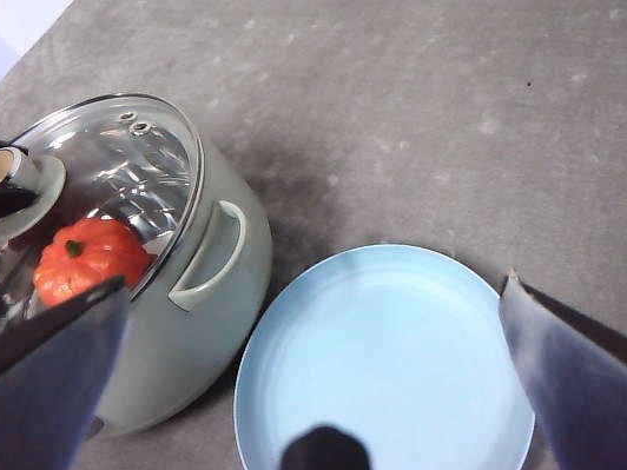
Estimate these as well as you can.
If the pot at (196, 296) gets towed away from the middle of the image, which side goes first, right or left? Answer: left
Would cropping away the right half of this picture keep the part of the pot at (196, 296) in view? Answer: yes
